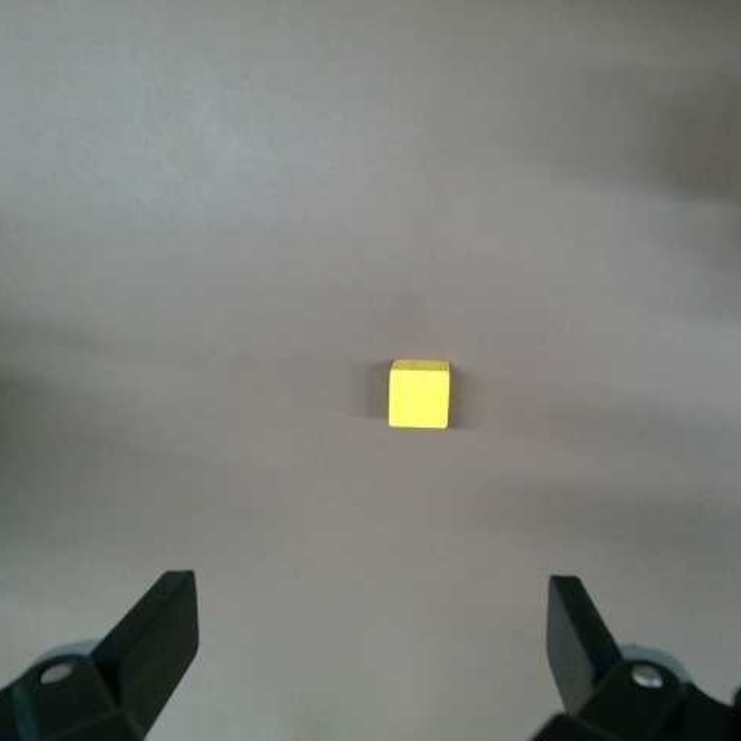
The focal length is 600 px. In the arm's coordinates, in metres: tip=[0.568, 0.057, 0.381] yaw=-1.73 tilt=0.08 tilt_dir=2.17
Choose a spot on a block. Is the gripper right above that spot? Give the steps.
Block: at (420, 394)
Spot straight below the gripper: (423, 377)
Error right in the picture: about -0.003 m
Error up in the picture: about -0.015 m
Picture right, in the arm's axes = (cos(yaw), sin(yaw)) = (cos(-1.73), sin(-1.73)) = (-0.159, -0.987)
Picture up, in the arm's axes = (-sin(yaw), cos(yaw)) = (0.987, -0.159)
Move = error right * picture right + error up * picture up = -0.003 * (-0.159, -0.987) + (-0.015) * (0.987, -0.159) = (-0.014, 0.005) m
Goal = tip + move = (0.568, 0.057) + (-0.014, 0.005) = (0.554, 0.062) m
Distance to move = sqrt((-0.014)^2 + 0.005^2) = 0.015 m
Lined up (within 0.02 m)? 0.015 < 0.02, so yes
